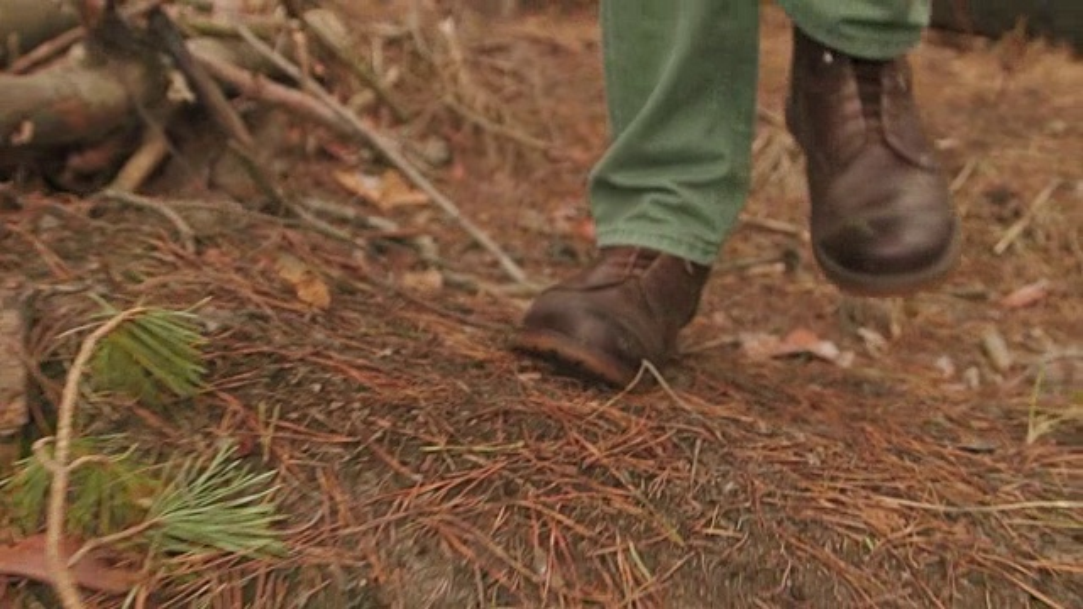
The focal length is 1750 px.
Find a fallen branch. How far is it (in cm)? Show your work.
Location: (390, 154)
Edges: (241, 26), (525, 276)
Apparent span = √((525 − 241)² + (276 − 26)²) = 378 px
True span ≈ 43.3 cm
Distance = focal length × true span ÷ apparent span = 1750 × 43.3 ÷ 378 = 200.5 cm
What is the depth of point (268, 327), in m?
1.416
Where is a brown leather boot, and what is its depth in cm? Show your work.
Location: (870, 175)
Edges: (802, 32), (907, 290)
Apparent span = √((907 − 802)² + (290 − 32)²) = 279 px
True span ≈ 21.9 cm
Distance = focal length × true span ÷ apparent span = 1750 × 21.9 ÷ 279 = 137.4 cm
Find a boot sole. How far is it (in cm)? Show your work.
Location: (896, 279)
Edges: (828, 279), (956, 264)
Apparent span = √((956 − 828)² + (279 − 264)²) = 129 px
True span ≈ 10.1 cm
Distance = focal length × true span ÷ apparent span = 1750 × 10.1 ÷ 129 = 137.0 cm
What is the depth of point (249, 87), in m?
1.908
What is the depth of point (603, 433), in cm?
136.0
